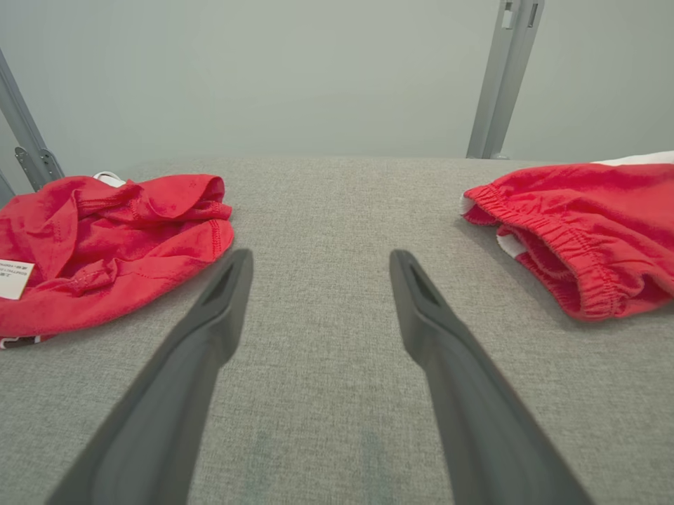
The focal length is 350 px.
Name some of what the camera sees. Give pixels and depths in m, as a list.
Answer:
- garment (619, 217): 0.208 m

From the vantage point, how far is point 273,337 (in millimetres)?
199

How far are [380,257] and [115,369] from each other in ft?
0.592

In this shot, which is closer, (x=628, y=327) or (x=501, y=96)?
(x=628, y=327)

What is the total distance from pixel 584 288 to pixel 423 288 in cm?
14.1

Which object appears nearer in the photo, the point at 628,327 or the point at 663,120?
the point at 628,327

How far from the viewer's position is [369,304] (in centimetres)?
21.8

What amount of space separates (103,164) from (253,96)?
1.420 feet

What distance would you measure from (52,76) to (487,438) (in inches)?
37.57

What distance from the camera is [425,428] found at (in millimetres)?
165

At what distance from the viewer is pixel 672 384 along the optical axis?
0.587 ft

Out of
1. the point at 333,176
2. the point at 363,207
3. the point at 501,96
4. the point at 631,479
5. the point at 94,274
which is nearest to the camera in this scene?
the point at 631,479

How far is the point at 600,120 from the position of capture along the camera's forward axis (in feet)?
2.115

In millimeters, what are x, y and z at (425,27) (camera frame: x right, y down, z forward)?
(146, -374, 561)

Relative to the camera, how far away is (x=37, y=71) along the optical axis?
0.648 m

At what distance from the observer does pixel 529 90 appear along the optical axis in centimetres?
62.3

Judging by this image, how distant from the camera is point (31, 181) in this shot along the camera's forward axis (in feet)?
2.453

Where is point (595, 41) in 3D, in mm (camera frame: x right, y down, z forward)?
(424, -347, 562)
